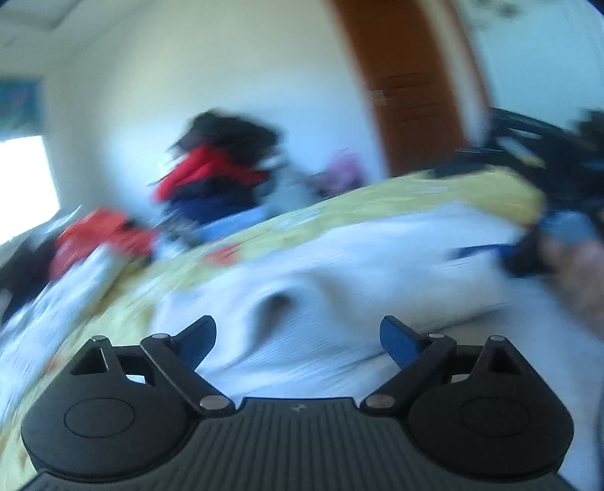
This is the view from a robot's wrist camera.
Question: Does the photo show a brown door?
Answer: yep

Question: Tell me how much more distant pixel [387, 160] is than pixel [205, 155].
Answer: Approximately 0.63 metres.

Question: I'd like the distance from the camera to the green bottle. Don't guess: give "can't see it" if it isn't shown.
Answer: can't see it

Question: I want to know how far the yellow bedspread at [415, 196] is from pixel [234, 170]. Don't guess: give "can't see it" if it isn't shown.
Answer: approx 1.35 metres

